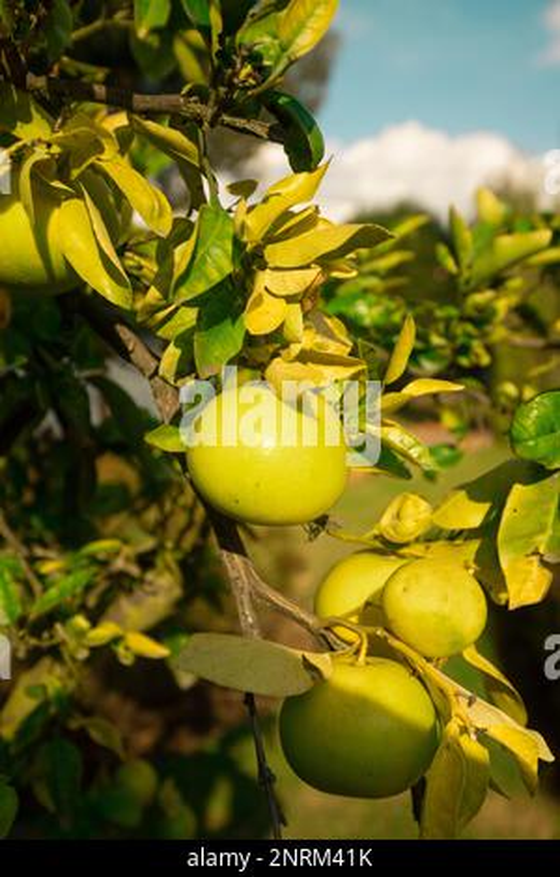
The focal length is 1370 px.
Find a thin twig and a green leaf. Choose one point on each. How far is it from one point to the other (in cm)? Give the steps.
Thin twig: pixel (266, 769), depth: about 88.1 cm
Green leaf: pixel (252, 665), depth: about 85.3 cm
Offset in the image plane: about 7.2 cm
Depth offset = 88.1 - 85.3 = 2.8 cm
Distance = sqrt(offset in the image plane^2 + depth offset^2) = sqrt(7.2^2 + 2.8^2) = 7.7 cm
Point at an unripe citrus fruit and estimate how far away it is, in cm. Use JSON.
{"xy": [267, 458], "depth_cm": 90.0}
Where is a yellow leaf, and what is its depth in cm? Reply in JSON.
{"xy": [323, 245], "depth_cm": 90.5}
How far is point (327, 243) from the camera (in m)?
0.903
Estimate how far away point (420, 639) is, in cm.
94.0
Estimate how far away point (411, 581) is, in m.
0.949
